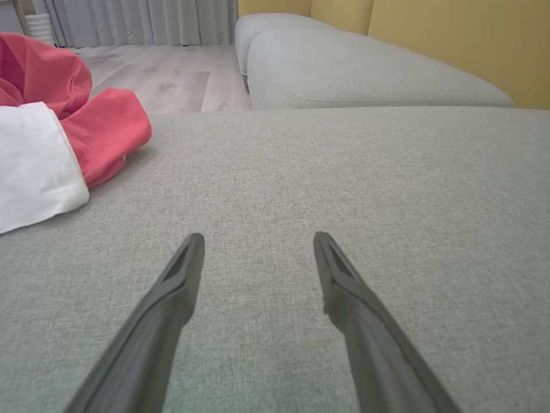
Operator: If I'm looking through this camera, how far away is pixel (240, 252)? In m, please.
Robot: 0.172 m
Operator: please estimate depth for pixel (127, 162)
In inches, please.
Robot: 9.9 in
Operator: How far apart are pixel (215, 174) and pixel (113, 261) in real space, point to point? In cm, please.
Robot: 10.9 cm
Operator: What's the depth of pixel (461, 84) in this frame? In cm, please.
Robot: 66.8 cm
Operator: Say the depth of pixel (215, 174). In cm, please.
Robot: 23.8 cm
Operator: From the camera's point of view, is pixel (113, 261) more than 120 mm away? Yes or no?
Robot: yes
